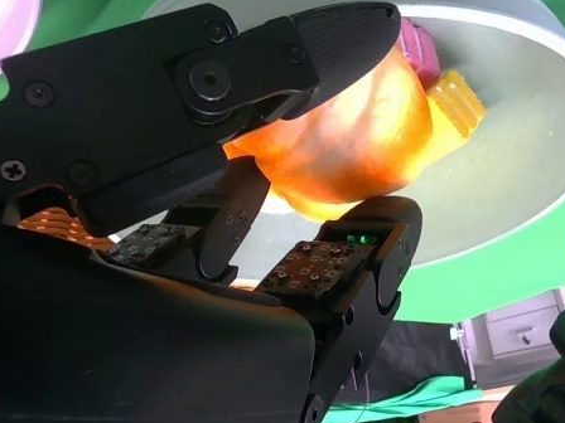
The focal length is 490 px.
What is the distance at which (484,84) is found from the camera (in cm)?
22.6

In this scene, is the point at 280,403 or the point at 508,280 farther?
the point at 508,280

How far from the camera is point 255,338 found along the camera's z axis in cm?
7.3

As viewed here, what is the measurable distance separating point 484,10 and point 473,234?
171mm

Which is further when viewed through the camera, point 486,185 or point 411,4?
point 486,185

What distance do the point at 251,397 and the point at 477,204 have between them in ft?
0.737

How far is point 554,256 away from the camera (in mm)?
567

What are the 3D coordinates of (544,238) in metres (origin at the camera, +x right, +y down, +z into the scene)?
(0.285, 0.030, 0.512)

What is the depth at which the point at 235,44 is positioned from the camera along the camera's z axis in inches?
3.21

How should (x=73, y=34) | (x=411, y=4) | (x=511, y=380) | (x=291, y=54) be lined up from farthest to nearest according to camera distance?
(x=511, y=380) > (x=73, y=34) > (x=411, y=4) > (x=291, y=54)

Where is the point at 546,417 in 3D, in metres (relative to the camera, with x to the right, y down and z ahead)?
(0.115, 0.090, 0.205)

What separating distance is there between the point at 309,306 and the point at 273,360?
0.097 feet

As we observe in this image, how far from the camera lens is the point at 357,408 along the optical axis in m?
1.126

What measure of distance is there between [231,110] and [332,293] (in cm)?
4.7

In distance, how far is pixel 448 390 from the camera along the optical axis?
1.218 metres

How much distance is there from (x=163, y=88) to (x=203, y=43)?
1.1 centimetres

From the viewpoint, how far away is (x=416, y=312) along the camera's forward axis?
75.9cm

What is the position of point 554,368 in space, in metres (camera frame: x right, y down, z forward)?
(0.126, 0.073, 0.217)

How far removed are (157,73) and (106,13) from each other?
0.170 metres

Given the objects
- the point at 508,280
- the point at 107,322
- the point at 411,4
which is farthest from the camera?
the point at 508,280

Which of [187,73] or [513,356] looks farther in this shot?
[513,356]

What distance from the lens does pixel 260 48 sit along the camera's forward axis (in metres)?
0.084

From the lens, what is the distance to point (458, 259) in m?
0.556
